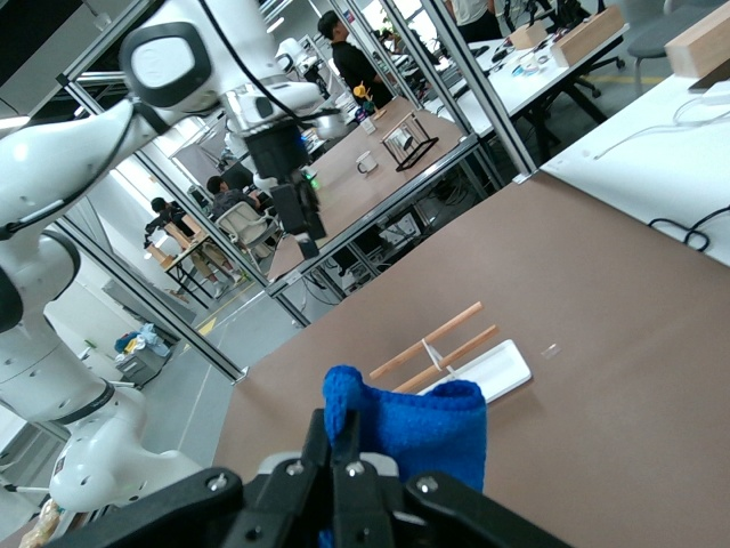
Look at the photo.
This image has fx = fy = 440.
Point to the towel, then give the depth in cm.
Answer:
(428, 438), 15.7 centimetres
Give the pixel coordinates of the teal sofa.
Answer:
I don't see any teal sofa in this image.
